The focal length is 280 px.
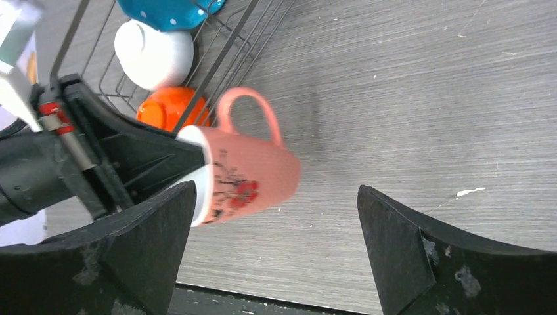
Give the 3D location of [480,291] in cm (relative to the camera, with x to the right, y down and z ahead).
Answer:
(4.3, 2.8, 6.0)

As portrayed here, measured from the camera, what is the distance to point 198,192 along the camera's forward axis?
209mm

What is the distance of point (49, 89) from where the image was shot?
182 millimetres

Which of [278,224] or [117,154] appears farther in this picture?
[278,224]

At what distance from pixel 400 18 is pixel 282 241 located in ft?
1.038

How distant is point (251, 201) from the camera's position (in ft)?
0.769

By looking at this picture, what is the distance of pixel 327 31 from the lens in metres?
0.363

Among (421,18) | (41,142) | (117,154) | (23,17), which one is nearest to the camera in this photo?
(23,17)

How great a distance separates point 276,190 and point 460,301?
0.640ft

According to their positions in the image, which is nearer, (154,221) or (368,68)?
(154,221)

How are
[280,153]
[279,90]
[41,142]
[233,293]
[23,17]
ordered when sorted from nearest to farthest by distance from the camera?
[23,17] → [41,142] → [280,153] → [279,90] → [233,293]

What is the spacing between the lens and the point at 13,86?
152 millimetres

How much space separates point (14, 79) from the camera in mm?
153

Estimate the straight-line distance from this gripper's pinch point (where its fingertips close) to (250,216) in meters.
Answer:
0.278

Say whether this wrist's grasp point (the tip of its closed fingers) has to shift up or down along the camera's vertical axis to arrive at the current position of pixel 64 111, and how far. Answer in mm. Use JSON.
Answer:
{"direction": "up", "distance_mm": 45}

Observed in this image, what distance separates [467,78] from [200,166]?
290mm

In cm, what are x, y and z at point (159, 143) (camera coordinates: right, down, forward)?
(-9.5, -1.2, 22.2)

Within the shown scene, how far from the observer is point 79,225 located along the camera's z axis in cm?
58.6

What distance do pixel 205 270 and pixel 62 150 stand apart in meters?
0.332

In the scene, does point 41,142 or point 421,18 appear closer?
point 41,142

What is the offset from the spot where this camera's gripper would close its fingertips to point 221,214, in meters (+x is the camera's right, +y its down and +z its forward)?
(-0.042, 0.027, 0.069)

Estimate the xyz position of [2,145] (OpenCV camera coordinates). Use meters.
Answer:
(-0.176, -0.008, 0.179)

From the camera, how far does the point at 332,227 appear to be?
0.365 m

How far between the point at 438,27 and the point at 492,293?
33.3 centimetres

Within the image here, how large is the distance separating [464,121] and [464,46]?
0.081 m

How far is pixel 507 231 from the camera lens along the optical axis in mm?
289

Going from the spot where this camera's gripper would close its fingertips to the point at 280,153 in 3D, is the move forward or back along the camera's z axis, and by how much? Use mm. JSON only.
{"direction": "forward", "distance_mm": 114}
